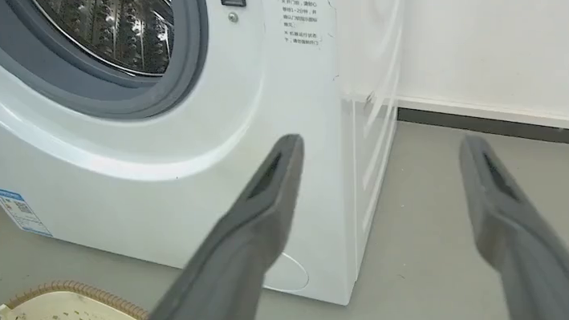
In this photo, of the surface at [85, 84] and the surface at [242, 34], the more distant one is the surface at [85, 84].
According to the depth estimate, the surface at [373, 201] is 69.6 cm from the camera.
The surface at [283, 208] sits 9.4 cm from the camera.
